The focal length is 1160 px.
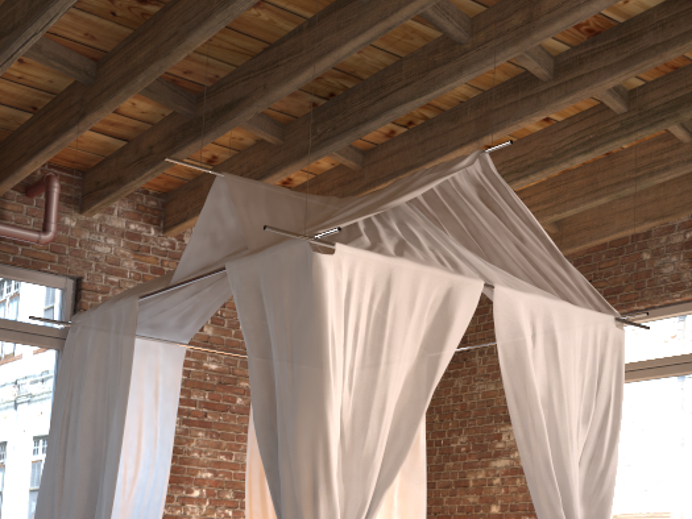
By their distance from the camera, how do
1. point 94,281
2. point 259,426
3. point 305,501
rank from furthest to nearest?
point 94,281
point 259,426
point 305,501

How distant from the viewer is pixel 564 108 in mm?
6120

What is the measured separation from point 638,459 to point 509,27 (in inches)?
129

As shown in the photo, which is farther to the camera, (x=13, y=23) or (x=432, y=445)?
(x=432, y=445)

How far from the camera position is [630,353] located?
776 centimetres

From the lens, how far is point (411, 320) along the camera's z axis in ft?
15.3

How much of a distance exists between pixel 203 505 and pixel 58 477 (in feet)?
7.31

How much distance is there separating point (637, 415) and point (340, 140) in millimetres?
2776

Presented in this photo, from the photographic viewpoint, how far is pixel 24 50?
5.73 m

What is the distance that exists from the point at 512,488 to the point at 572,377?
3311 mm

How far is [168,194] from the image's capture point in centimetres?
817

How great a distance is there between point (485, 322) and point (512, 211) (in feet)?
12.0

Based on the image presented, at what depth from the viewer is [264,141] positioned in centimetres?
724

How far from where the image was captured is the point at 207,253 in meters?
5.76

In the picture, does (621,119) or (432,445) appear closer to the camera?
(621,119)

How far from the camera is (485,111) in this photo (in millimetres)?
6524

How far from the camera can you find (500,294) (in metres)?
4.99

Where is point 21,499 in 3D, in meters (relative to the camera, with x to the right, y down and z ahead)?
(-2.02, 1.50, 7.27)

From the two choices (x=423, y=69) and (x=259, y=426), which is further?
(x=423, y=69)

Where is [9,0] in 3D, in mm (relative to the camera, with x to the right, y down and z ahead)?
(-1560, -1178, 5801)

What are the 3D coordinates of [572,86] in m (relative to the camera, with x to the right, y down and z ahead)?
(1.14, -0.86, 6.00)

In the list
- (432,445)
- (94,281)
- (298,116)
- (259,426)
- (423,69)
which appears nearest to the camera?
(259,426)

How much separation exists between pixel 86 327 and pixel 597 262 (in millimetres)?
3712
